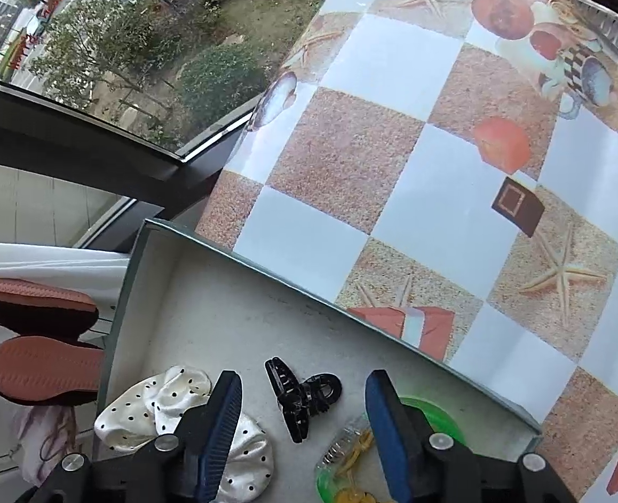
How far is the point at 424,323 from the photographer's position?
0.143m

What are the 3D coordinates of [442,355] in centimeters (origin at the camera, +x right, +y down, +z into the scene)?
(6.3, 4.7, 13.9)

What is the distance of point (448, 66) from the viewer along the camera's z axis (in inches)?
5.95

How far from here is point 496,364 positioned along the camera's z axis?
5.12 inches

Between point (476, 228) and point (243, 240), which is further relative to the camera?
point (243, 240)

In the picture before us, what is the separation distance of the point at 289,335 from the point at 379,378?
6.8 centimetres

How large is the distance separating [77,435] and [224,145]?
25.66 inches

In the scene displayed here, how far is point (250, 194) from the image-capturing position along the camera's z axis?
18.1cm

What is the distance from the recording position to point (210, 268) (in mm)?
182

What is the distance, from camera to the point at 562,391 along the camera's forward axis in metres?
0.115

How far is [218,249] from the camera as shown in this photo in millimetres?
145

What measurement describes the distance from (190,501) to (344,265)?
12.3 centimetres

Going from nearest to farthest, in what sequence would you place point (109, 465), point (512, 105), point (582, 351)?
point (109, 465) → point (582, 351) → point (512, 105)

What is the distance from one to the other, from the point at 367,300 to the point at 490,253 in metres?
0.064

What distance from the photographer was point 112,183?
0.534 metres

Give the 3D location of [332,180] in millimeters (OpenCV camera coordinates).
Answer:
(12, -36, 165)

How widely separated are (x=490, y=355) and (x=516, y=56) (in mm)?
168

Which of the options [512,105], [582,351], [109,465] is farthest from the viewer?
[512,105]

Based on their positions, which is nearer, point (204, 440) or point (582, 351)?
point (204, 440)

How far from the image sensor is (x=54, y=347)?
1.160 feet

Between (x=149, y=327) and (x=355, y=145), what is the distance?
164 mm

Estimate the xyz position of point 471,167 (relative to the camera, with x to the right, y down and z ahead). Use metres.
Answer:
(0.079, -0.043, 0.143)
